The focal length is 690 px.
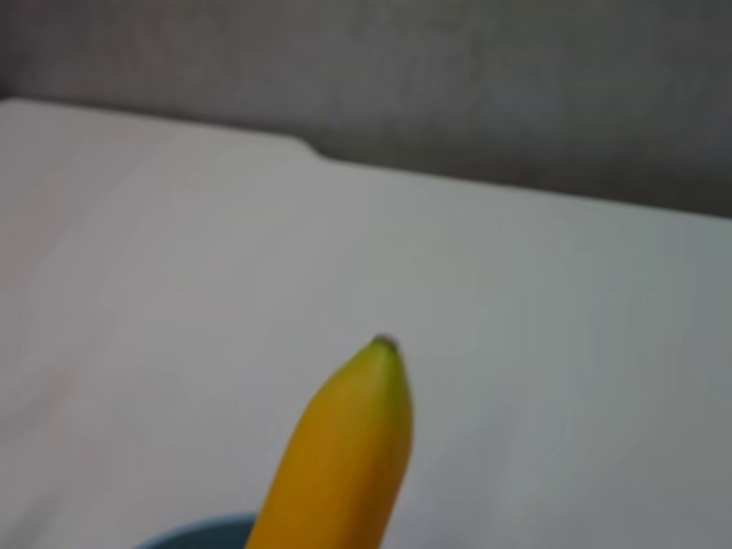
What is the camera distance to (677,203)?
48.5cm

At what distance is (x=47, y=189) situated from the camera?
2.002 feet

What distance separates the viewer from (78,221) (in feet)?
1.843

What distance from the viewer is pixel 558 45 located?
0.447m

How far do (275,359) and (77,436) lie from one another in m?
0.115

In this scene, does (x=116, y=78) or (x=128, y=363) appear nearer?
(x=128, y=363)

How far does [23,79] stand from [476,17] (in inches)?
20.58

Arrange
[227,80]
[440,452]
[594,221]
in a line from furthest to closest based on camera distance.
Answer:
[227,80] → [594,221] → [440,452]

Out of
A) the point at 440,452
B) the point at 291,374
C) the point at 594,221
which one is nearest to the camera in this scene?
the point at 440,452

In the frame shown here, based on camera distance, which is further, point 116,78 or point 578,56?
point 116,78

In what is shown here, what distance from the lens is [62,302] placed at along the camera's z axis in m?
0.483

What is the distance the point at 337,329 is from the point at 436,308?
0.061 m

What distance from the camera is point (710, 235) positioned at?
43.4cm

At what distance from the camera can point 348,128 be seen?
578 millimetres

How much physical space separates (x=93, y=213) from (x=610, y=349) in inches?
16.29

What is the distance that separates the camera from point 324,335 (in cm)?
41.8

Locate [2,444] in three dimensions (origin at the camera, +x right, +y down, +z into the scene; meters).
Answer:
(-0.207, 0.094, 0.391)

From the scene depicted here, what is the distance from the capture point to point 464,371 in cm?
38.0

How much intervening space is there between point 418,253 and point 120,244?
230 mm

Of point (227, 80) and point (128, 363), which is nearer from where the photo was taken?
point (128, 363)

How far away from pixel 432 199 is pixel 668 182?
16.1cm

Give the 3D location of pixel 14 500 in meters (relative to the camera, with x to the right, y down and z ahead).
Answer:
(-0.185, 0.116, 0.360)

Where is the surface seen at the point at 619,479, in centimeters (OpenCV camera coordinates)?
(11.2, 9.3, 31.8)
